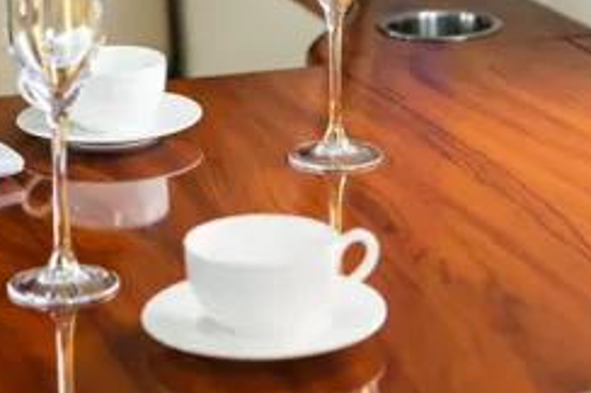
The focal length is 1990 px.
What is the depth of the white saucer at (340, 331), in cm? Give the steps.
Endpoints: (141, 322), (387, 318)
Actual size ≈ 15.9 cm
Size in the image = √((387 - 141)² + (322 - 318)²) = 246 px
Distance = focal length · actual size / size in the image = 1990 · 15.9 / 246 = 128.6 cm
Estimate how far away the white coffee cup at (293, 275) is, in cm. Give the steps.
Endpoints: (183, 260), (378, 260)
Actual size ≈ 12.3 cm
Size in the image = 378 - 183 = 195 px
Distance = focal length · actual size / size in the image = 1990 · 12.3 / 195 = 125.5 cm
